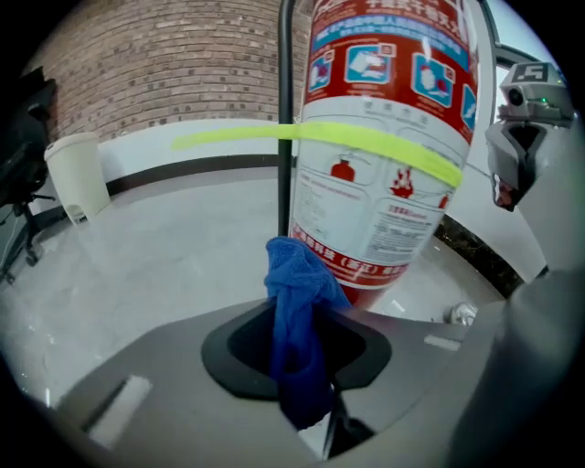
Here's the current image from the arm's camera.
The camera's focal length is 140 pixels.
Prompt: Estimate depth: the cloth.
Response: 9.4 cm

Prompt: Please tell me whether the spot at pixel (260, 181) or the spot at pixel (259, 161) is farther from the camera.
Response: the spot at pixel (259, 161)

